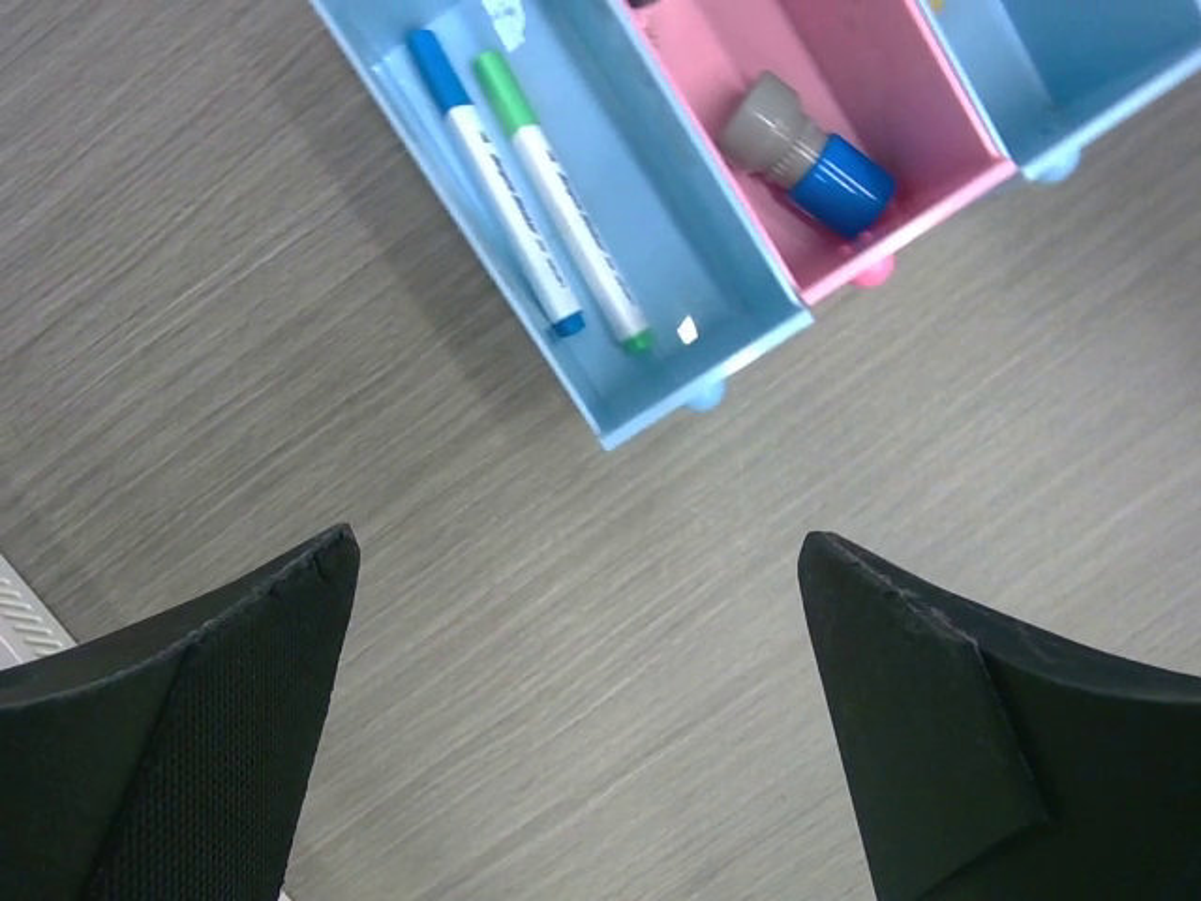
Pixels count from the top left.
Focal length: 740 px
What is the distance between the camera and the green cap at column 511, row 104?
I'd estimate 26.9cm.

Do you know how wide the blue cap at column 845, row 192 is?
3.0cm wide.

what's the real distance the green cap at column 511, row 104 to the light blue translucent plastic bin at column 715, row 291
Around 10.4cm.

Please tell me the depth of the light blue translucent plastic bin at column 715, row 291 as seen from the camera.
Approximately 29.1cm.

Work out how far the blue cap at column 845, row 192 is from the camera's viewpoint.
That's 26.1cm.

